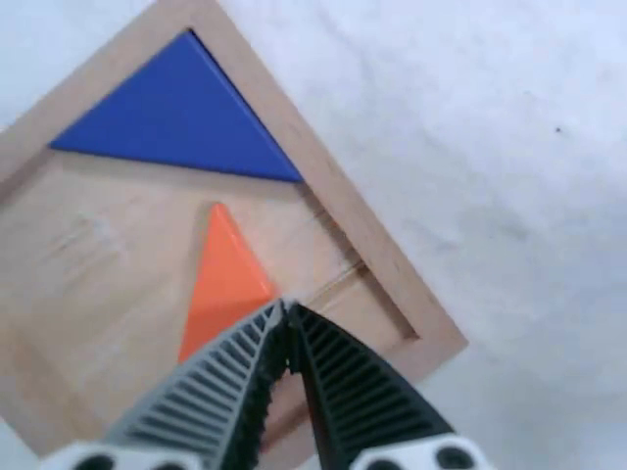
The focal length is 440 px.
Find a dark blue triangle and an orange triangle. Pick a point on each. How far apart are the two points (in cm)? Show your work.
Dark blue triangle: pixel (185, 117), depth: about 12.0 cm
Orange triangle: pixel (224, 284), depth: about 12.6 cm
Difference across the image: about 4.7 cm
Depth difference = 12.6 - 12.0 = 0.6 cm
Distance = sqrt(difference across the image^2 + depth difference^2) = sqrt(4.7^2 + 0.6^2) = 4.7 cm
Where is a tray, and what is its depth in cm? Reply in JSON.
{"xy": [343, 211], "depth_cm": 12.4}
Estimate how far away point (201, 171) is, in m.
0.124
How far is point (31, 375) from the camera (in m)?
0.133
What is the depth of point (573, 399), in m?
0.130
